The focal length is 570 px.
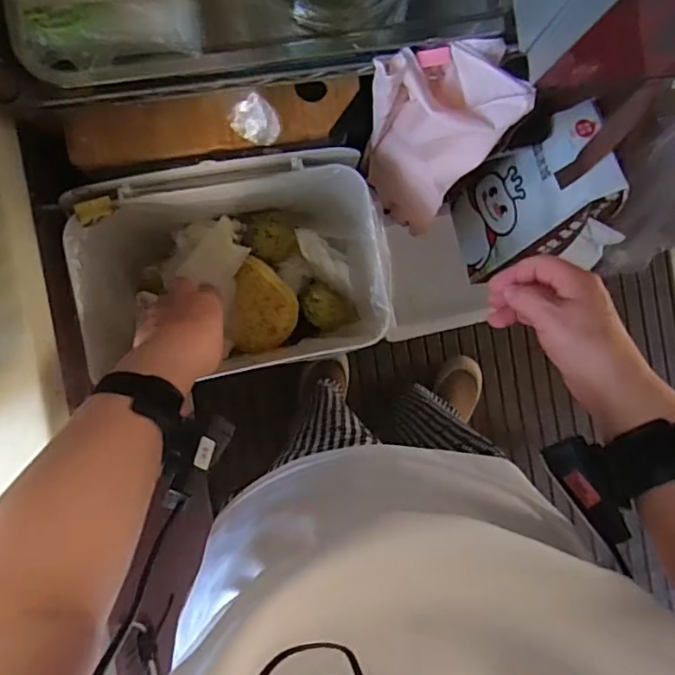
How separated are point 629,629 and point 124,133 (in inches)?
19.50

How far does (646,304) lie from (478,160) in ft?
3.123

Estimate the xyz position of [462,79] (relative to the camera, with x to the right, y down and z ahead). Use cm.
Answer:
(9.9, -20.4, 44.1)

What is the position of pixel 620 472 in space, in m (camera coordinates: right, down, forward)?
(0.179, 0.085, 0.357)

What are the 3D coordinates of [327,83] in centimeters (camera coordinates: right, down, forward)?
(-0.9, -23.0, 50.9)

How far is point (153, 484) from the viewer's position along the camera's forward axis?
0.385 m

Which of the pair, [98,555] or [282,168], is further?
[282,168]

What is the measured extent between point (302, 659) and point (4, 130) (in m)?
0.428

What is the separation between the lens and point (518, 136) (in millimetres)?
646

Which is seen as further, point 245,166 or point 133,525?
point 245,166

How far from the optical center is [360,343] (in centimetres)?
54.0

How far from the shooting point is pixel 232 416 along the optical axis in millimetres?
1228

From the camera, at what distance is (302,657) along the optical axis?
0.707 ft

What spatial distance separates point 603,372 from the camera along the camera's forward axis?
36.2 cm

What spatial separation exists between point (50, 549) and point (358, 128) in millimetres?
414

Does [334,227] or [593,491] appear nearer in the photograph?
[593,491]

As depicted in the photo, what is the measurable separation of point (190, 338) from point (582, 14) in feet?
1.166

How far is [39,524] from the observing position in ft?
1.036

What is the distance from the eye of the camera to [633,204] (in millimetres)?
699

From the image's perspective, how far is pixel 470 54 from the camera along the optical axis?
0.429 metres

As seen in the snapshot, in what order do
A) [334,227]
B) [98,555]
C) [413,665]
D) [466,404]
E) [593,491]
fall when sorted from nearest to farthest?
[413,665], [98,555], [593,491], [334,227], [466,404]

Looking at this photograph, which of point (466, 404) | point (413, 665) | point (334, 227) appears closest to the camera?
point (413, 665)

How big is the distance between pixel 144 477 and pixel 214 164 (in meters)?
0.274
